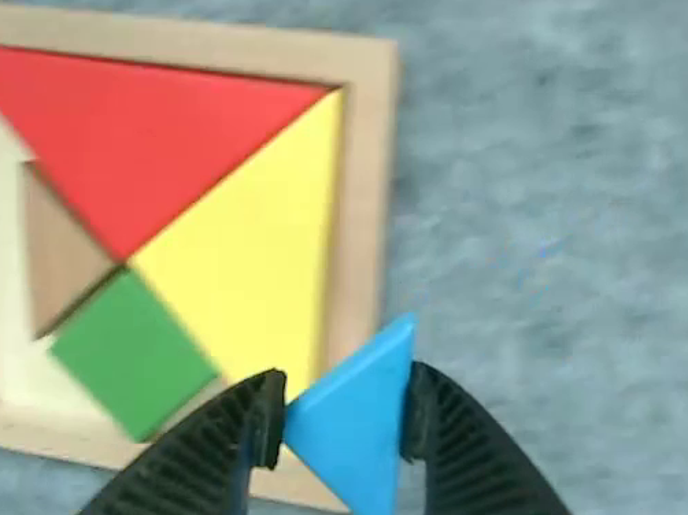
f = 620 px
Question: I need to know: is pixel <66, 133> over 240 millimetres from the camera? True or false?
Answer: false

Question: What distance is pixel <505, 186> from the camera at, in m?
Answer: 0.144 metres

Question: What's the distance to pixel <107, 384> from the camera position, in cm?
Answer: 16.2 centimetres

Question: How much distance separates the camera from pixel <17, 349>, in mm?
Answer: 174 millimetres

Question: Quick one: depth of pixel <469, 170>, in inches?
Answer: 5.7 inches

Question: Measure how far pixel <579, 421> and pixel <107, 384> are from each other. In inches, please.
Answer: 4.7 inches

